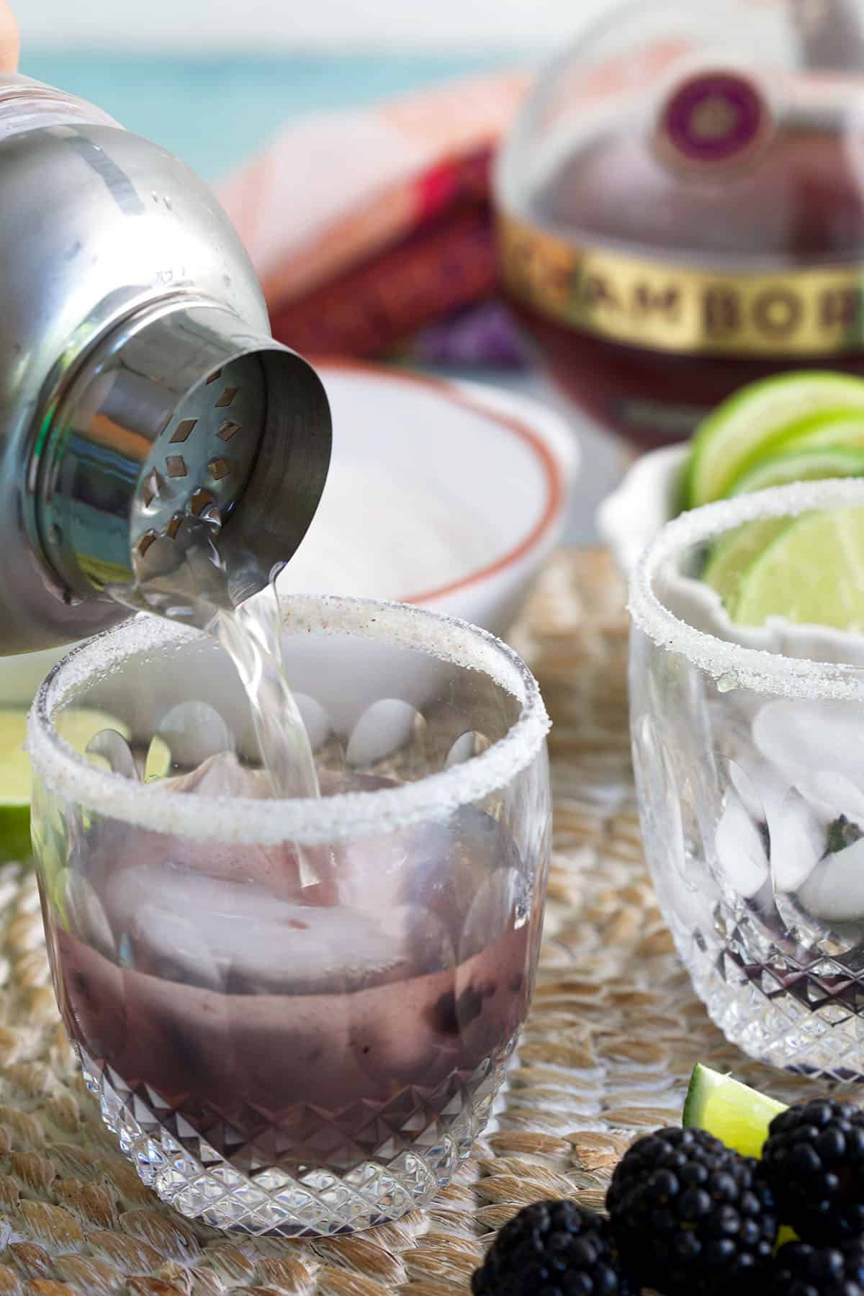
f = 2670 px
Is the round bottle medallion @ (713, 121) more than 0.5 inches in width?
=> yes
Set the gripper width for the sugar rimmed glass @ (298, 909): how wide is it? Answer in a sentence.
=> The real width of the sugar rimmed glass @ (298, 909) is roughly 3.1 inches.
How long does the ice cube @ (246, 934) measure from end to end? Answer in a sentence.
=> The overall length of the ice cube @ (246, 934) works out to 1.8 inches.
